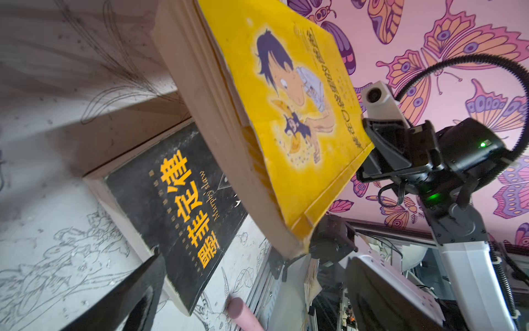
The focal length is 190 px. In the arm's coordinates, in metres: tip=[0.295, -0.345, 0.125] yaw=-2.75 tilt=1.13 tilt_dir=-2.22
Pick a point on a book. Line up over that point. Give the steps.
Book: at (166, 194)
Where the gripper would land: (155, 240)
Gap right in the picture: about 0.009 m
Gap up in the picture: about 0.028 m
Picture right, in the arm's axes = (cos(yaw), sin(yaw)) = (cos(-2.75), sin(-2.75)) = (-0.924, -0.382)
Picture up, in the arm's axes = (-sin(yaw), cos(yaw)) = (0.382, -0.924)
Move = gap right * picture right + gap up * picture up = 0.009 * (-0.924, -0.382) + 0.028 * (0.382, -0.924) = (0.002, -0.029) m
New position = tip + move = (0.295, -0.345) + (0.002, -0.029) = (0.297, -0.374) m
Length of the move = sqrt(0.002^2 + (-0.029)^2) = 0.029 m
Lined up before moving (within 0.02 m)? 0.029 >= 0.02, so no
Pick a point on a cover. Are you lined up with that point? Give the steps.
Cover: at (283, 60)
Where the gripper would land: (155, 240)
Gap right in the picture: about 0.036 m
Gap up in the picture: about 0.115 m
Picture right, in the arm's axes = (cos(yaw), sin(yaw)) = (cos(-2.75), sin(-2.75)) = (-0.924, -0.382)
Picture up, in the arm's axes = (-sin(yaw), cos(yaw)) = (0.382, -0.924)
Move = gap right * picture right + gap up * picture up = 0.036 * (-0.924, -0.382) + 0.115 * (0.382, -0.924) = (0.011, -0.120) m
New position = tip + move = (0.295, -0.345) + (0.011, -0.120) = (0.306, -0.465) m
Length of the move = sqrt(0.011^2 + (-0.120)^2) = 0.121 m
Lined up (within 0.02 m)? 0.121 >= 0.02, so no
